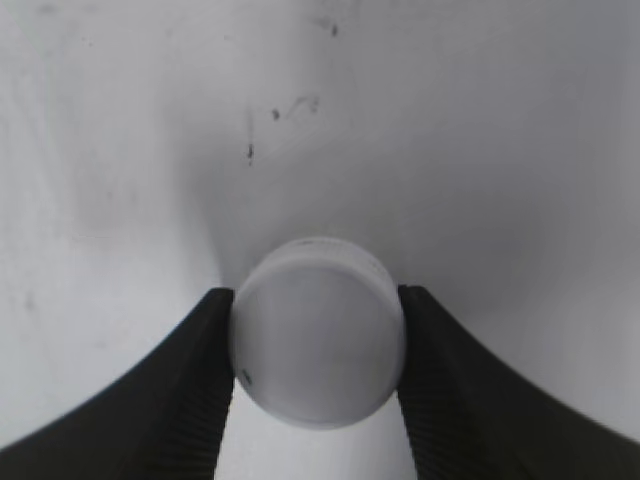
Input: Estimate how far from the lens the round white cap at (317, 332) is.
A) 6.7 cm
B) 10.6 cm
Output: B) 10.6 cm
Input: What distance separates the surface at (157, 338) from the camera?
A) 39.1 cm
B) 22.8 cm
C) 13.3 cm
Output: C) 13.3 cm
Input: What's the depth to the surface at (107, 43)?
A) 5.2 cm
B) 22.0 cm
C) 10.7 cm
Output: C) 10.7 cm
Input: Guess how far the surface at (65, 311) is from the lens.
A) 6.4 cm
B) 13.2 cm
Output: B) 13.2 cm
Input: The surface at (93, 88) — depth?
A) 15.9 cm
B) 11.0 cm
Output: B) 11.0 cm
Input: depth check: the surface at (224, 266) beyond the surface at (484, 426)?
A) No
B) Yes
Output: B) Yes
